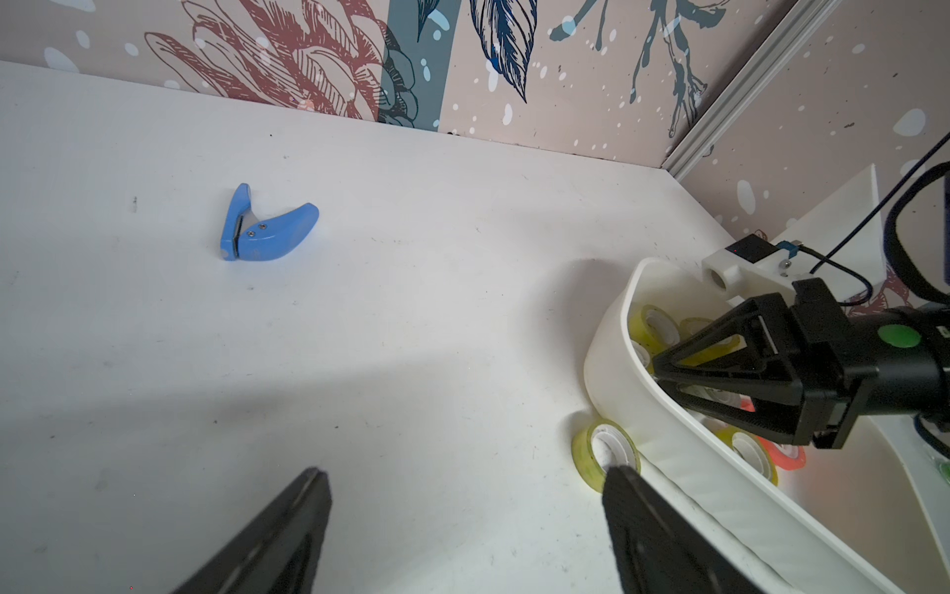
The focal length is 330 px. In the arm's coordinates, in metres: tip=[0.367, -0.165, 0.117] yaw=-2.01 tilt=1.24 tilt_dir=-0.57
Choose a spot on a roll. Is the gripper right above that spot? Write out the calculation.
Roll: at (601, 446)
Going straight down, the gripper lands at: (394, 540)
Error right in the image ~ 0.144 m
Error up in the image ~ 0.059 m
Image right, in the arm's axes = (cos(yaw), sin(yaw)) = (cos(-2.01), sin(-2.01)) = (-0.425, -0.905)
Image up, in the arm's axes = (-sin(yaw), cos(yaw)) = (0.905, -0.425)
Move = error right * image right + error up * image up = 0.144 * (-0.425, -0.905) + 0.059 * (0.905, -0.425) = (-0.008, -0.155) m
Goal = tip + move = (0.367, -0.165) + (-0.008, -0.155) = (0.359, -0.320) m
Distance to move = sqrt((-0.008)**2 + (-0.155)**2) = 0.155 m
Lined up (within 0.02 m)? 0.155 >= 0.02, so no
